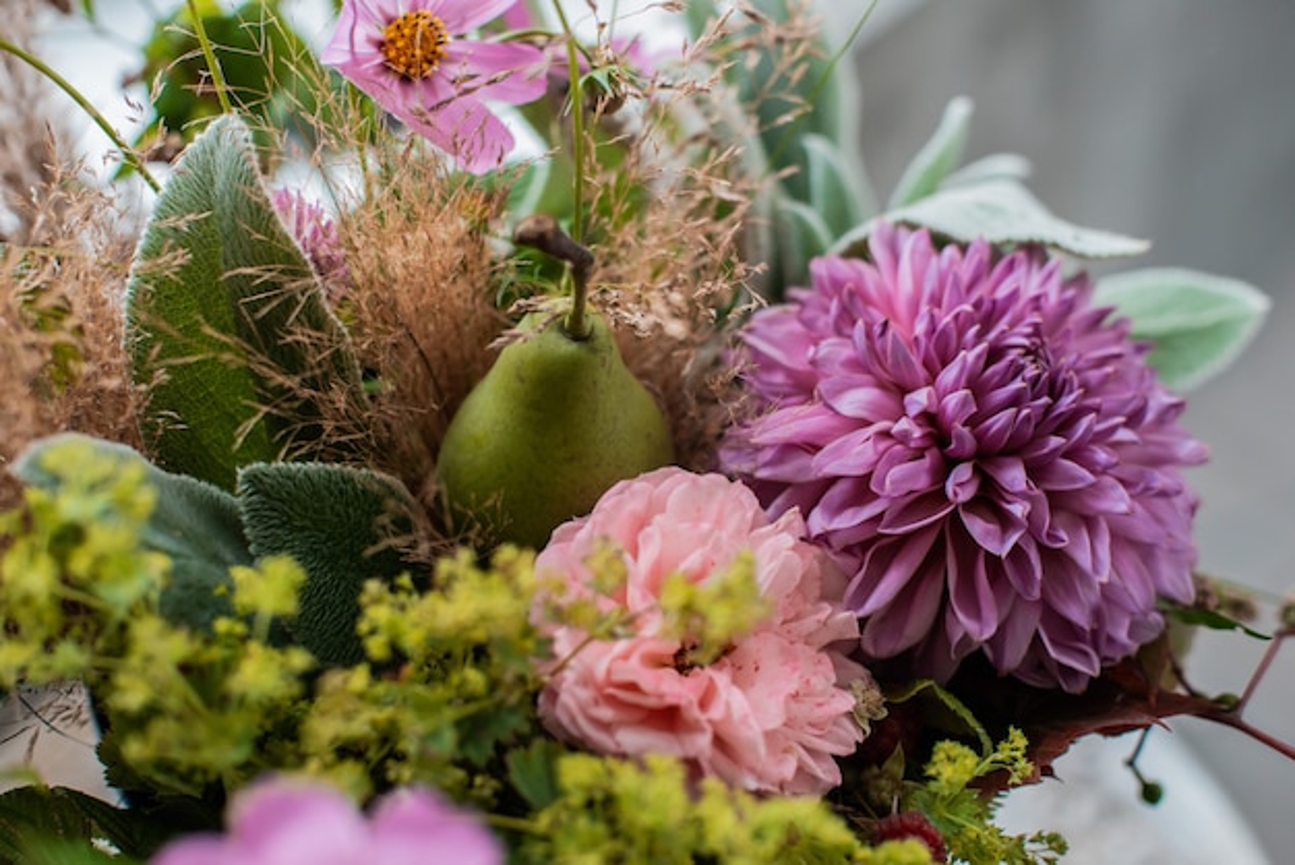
Prompt: The fuzzy lamb's ear leaf seen at (230, 319) — depth?
Response: 42.8 centimeters

Prompt: What's the camera's distance to the pink rose?
Response: 38.0 centimeters

Prompt: Is the green pear less than 23 centimeters away from where the picture was taken? Write 1 for yes and 0 for no.
Response: 0

Prompt: Find the depth of the spot at pixel (981, 568).
Response: 42.9 centimeters

Prompt: How far is the spot at pixel (282, 296) from where the picture was taken?
Response: 41.9 centimeters

